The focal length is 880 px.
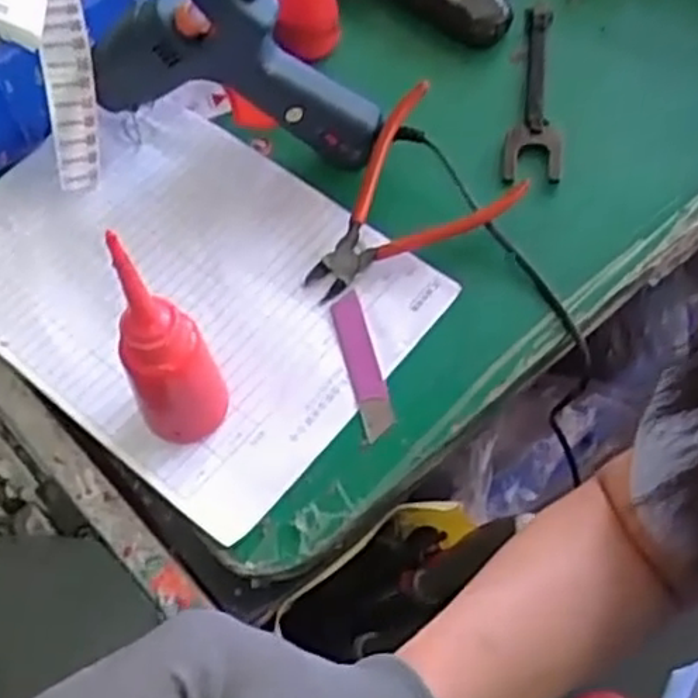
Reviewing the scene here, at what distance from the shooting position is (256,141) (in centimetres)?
60.2

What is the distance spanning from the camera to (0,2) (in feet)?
1.76

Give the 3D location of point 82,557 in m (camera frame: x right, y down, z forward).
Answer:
(-0.148, 0.116, 0.496)

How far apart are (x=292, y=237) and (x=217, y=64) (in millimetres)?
114

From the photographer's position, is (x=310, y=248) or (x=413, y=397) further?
(x=310, y=248)

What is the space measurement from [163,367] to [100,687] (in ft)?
0.71

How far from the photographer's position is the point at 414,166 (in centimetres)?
58.0

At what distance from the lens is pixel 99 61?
21.51 inches

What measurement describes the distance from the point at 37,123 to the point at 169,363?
0.26 m

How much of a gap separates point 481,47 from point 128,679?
52.0 cm

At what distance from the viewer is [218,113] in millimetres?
619

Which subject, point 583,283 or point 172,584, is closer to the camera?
point 172,584

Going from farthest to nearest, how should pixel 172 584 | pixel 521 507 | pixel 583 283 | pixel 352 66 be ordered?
pixel 521 507 → pixel 352 66 → pixel 583 283 → pixel 172 584

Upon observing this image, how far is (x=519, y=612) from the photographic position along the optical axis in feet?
1.14

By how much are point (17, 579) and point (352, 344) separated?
22.7 centimetres

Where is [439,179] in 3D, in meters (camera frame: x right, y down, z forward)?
(0.061, -0.113, 0.586)

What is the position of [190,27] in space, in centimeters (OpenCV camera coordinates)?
(-9.3, -18.8, 51.8)

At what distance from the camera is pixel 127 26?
1.687 ft

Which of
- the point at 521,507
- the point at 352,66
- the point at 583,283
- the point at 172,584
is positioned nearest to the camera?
the point at 172,584

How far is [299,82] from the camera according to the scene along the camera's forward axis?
53.9 cm

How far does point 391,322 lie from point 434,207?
10.7 centimetres

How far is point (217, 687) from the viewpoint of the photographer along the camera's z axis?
0.24 m

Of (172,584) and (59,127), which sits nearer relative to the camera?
(172,584)
